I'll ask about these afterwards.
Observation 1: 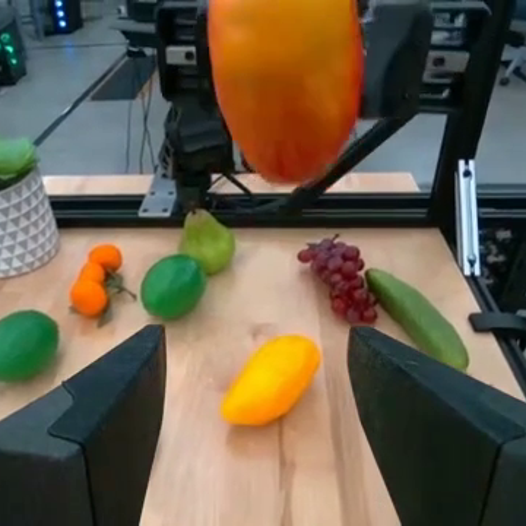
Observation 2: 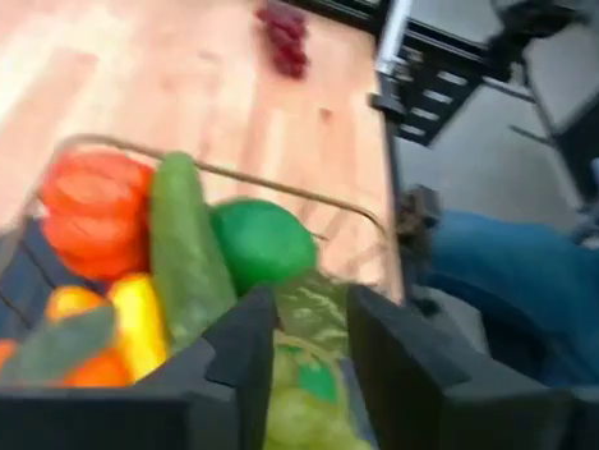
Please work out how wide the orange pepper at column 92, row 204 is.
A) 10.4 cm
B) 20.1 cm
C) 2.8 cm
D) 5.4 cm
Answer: D) 5.4 cm
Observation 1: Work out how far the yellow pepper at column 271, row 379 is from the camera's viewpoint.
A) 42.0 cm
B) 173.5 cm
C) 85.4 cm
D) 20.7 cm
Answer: A) 42.0 cm
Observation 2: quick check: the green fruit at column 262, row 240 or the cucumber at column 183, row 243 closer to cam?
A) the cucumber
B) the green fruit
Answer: A) the cucumber
